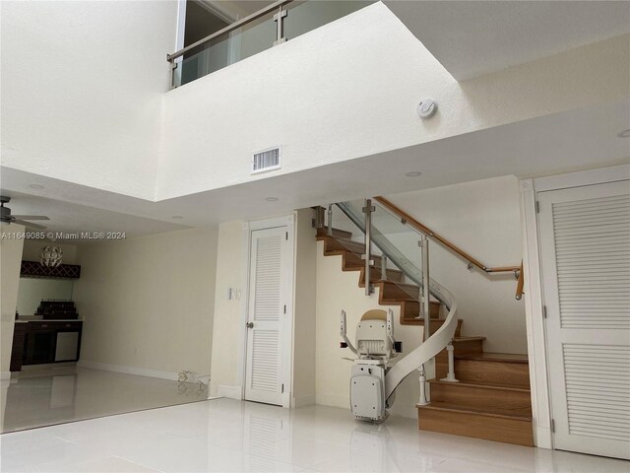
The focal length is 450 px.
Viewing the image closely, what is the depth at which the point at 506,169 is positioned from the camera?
13.4 feet

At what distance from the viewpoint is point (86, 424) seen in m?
4.62

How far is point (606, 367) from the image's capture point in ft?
12.2

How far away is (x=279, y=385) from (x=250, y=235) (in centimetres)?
207

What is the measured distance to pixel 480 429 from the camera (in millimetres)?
4160

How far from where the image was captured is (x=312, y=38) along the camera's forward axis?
4.28 m

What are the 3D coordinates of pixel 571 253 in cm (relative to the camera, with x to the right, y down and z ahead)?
(226, 15, 400)

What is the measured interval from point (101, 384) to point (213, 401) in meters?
2.53

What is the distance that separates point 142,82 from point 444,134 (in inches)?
148

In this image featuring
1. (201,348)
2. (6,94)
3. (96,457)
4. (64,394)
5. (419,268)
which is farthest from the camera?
(201,348)

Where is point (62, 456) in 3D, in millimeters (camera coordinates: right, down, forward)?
(-1962, 1710, 3529)

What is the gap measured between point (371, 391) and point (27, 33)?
4.83 m

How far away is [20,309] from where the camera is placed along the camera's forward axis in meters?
10.2

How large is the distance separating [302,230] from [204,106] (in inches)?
78.1

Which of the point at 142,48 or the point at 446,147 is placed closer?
the point at 446,147

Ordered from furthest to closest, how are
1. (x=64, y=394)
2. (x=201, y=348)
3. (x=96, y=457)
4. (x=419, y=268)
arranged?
(x=201, y=348)
(x=64, y=394)
(x=419, y=268)
(x=96, y=457)

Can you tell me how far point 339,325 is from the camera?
5895mm

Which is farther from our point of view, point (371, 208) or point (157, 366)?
point (157, 366)

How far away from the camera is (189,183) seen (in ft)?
16.7

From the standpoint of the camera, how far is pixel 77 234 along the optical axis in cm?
930

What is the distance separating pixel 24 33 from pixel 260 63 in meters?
2.21

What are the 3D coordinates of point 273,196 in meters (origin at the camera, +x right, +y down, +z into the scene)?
(-0.48, -0.45, 5.18)
